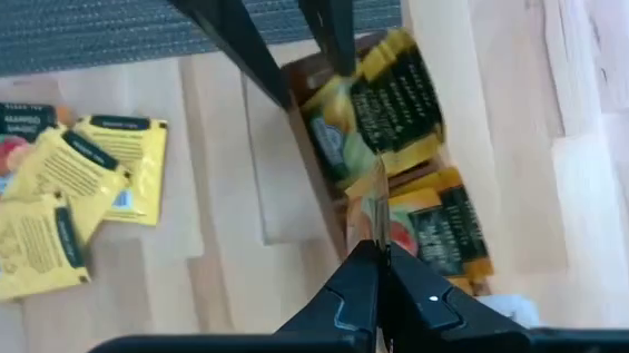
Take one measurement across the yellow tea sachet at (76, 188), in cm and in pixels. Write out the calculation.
True size ~ 6.6 cm
Edges: (26, 158), (108, 208)
Size in pixels = sqrt((108 - 26)**2 + (208 - 158)**2) = 96 px
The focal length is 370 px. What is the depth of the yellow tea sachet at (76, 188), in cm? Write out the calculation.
Depth = focal length * true size / size in pixels = 370 * 6.6 / 96 = 25.4 cm
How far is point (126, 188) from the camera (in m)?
0.256
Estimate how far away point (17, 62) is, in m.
0.262
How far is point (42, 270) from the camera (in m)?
0.249
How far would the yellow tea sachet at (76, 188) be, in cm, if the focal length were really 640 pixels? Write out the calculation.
Depth = focal length * true size / size in pixels = 640 * 6.6 / 96 = 44.0 cm
